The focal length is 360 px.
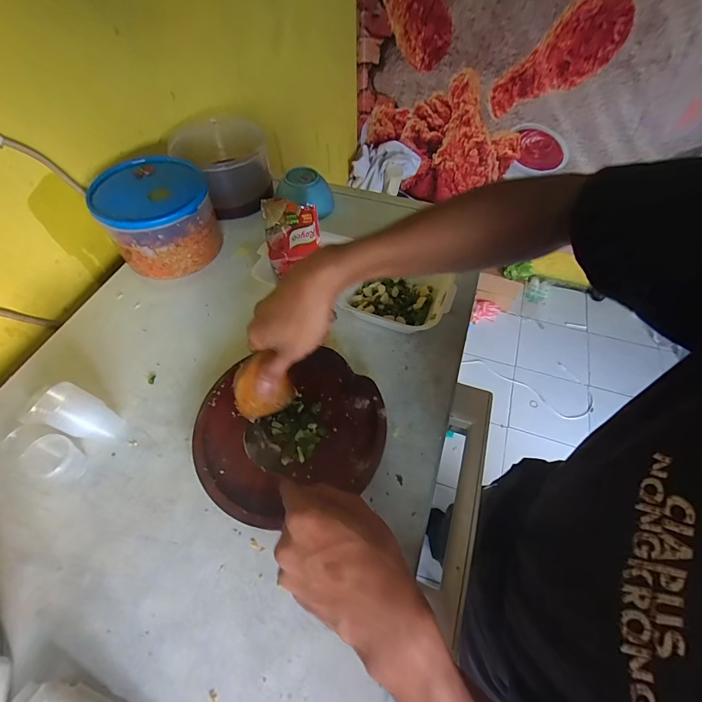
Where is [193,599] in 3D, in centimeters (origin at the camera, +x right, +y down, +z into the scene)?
(-13.7, 21.6, 31.7)

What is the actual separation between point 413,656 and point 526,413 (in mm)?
1384

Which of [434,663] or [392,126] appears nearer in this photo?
[434,663]

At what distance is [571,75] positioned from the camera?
1118mm

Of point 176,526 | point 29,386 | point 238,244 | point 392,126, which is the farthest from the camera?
point 392,126

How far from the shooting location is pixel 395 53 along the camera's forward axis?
4.121 feet

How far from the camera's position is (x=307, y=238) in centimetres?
52.1

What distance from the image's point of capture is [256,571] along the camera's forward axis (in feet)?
1.072

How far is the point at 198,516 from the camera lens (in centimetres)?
35.2

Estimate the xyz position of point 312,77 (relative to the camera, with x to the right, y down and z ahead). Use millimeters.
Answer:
(-114, -802, 1068)

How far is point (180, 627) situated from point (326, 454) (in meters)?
0.185

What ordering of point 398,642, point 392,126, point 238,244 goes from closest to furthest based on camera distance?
point 398,642 < point 238,244 < point 392,126

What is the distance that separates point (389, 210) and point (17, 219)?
1.725 ft

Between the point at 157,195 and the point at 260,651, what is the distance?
1.682 feet

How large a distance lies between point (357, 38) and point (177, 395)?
4.431 feet

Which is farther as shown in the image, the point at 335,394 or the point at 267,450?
the point at 335,394

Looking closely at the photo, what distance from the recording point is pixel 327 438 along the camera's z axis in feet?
1.240

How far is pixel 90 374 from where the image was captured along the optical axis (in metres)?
0.441

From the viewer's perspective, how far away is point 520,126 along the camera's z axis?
1300 mm

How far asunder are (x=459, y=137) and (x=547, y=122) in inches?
11.62

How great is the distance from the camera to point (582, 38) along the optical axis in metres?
1.090

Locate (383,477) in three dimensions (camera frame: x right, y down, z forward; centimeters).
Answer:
(3.3, 13.0, 37.3)
